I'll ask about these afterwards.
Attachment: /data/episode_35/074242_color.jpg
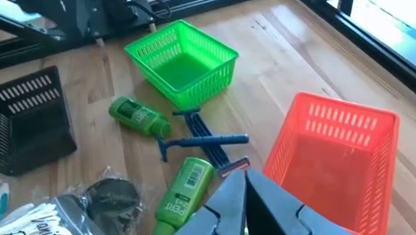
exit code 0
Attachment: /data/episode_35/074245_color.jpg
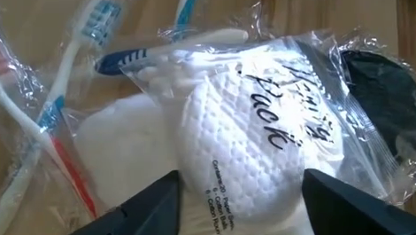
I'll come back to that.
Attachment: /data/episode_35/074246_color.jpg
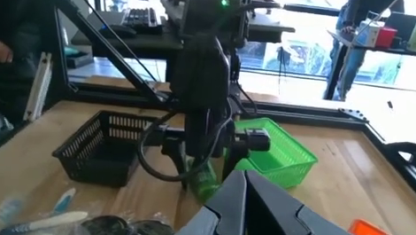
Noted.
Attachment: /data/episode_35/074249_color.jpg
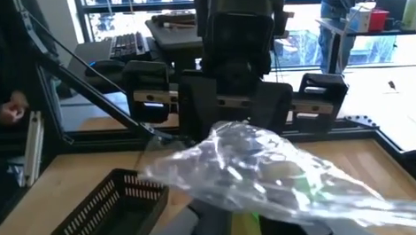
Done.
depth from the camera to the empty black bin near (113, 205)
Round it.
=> 19 in
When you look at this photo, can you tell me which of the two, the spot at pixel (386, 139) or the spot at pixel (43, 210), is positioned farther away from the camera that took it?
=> The spot at pixel (386, 139)
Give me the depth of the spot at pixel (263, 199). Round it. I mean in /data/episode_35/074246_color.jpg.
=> 3 in
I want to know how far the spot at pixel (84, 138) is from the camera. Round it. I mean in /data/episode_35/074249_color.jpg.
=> 26 in
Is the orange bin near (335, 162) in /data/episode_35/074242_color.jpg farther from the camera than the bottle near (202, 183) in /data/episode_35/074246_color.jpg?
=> No
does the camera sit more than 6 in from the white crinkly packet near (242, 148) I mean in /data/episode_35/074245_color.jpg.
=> No
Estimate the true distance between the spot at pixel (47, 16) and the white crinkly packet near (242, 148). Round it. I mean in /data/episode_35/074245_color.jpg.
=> 7 in
